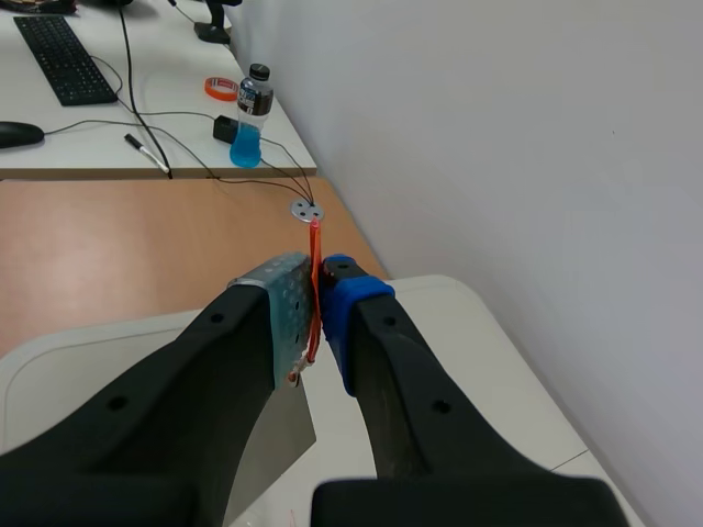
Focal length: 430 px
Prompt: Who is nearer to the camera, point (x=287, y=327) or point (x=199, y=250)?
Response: Point (x=287, y=327).

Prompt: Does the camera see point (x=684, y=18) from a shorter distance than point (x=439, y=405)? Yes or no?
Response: No.

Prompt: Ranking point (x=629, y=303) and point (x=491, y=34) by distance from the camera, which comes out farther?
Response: Point (x=491, y=34).

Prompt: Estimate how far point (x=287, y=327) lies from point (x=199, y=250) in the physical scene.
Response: 72cm.

